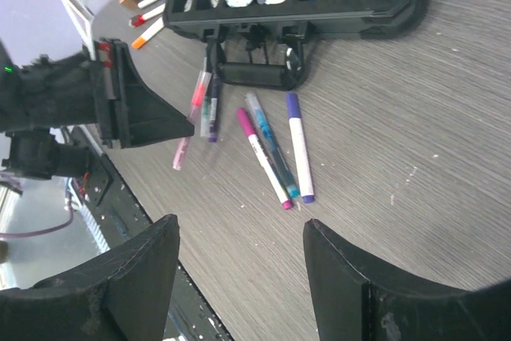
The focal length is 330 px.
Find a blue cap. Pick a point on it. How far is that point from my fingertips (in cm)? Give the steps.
Where the fingertips would meet: at (240, 225), depth ≈ 14.9 cm
Blue cap: at (291, 96), depth ≈ 36.0 cm
Forward = object depth - fingertip depth = 36.0 - 14.9 = 21.1 cm
Right of the fingertips ≈ 5.3 cm
Down from the fingertips ≈ -11.6 cm
Total distance = √(forward² + right² + down²) = √(21.1² + 5.3² + (-11.6)²) = 24.7 cm
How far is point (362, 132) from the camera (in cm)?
31.6
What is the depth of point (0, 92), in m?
0.228
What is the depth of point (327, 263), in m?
0.105
